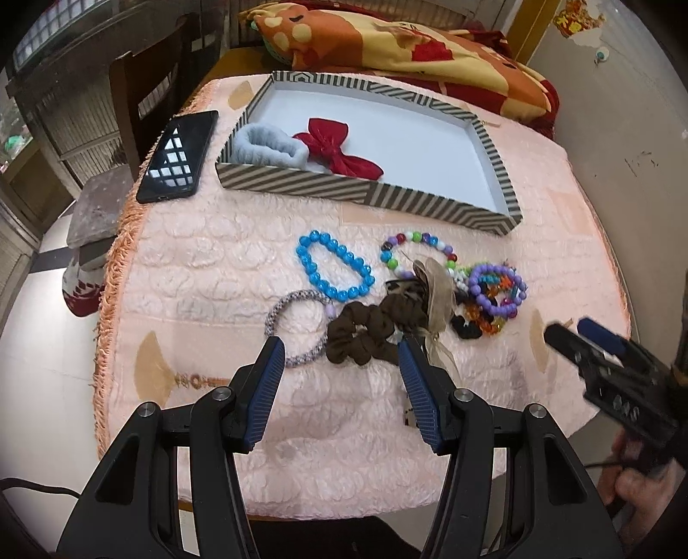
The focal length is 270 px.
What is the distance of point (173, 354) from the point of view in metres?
0.173

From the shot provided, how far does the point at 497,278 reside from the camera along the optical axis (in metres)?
0.233

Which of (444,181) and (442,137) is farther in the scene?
(442,137)

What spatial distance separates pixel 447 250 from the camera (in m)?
0.245

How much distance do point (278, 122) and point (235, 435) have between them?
33.8cm

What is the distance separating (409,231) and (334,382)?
15.2 centimetres

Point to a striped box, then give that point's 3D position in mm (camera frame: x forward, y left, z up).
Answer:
(300,184), at (231, 37, 89)

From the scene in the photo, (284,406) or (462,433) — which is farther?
(284,406)

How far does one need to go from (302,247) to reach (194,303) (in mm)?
103

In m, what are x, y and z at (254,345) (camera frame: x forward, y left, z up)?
(0.189, 0.065, -0.048)

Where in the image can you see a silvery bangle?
(275, 318)

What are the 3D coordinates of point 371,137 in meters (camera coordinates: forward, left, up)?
(0.300, -0.039, 0.182)

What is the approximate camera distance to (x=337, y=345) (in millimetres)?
178

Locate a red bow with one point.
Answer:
(336, 150)

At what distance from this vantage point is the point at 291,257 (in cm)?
22.3

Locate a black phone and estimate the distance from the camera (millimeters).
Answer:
[178, 156], 241 millimeters

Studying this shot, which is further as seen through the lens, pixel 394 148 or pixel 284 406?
pixel 394 148

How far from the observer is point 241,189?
24.0 cm

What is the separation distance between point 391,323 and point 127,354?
0.722 ft

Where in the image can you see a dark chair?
(142, 86)

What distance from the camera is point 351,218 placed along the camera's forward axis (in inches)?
9.68

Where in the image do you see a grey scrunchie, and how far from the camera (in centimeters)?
(262, 145), 20.7 centimeters

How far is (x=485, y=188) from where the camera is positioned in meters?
0.301
